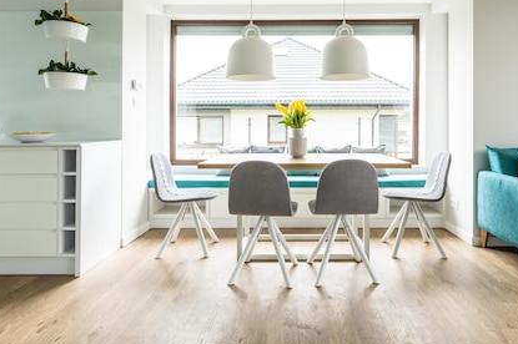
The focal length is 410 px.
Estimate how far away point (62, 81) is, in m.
3.172
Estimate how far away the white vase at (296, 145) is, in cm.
332.6
